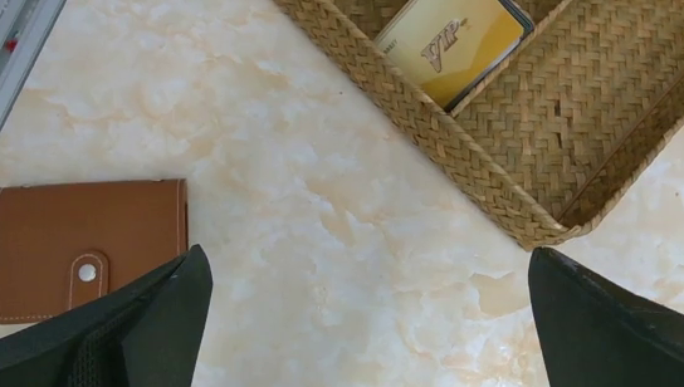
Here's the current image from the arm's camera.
Which one is farther, camera-wise: pixel (541, 238) or pixel (394, 1)?
=> Pixel (394, 1)
Q: distance between pixel (204, 113) and pixel (122, 91)? A rough figure will do.
=> 5 centimeters
Between pixel (333, 83) and pixel (394, 1), what's the distance? A rough figure will do.
=> 7 centimeters
Compute the depth of pixel (484, 255) in camera coordinates. A rough figure will do.
=> 35 centimeters
From the camera, how far is pixel (333, 83)? A rough figure will do.
=> 36 centimeters
Can you tell how far pixel (204, 113) is from the camera? A rough figure will do.
=> 35 centimeters
What's the z-distance of pixel (480, 210) from the camera? A rough figure will do.
=> 36 centimeters
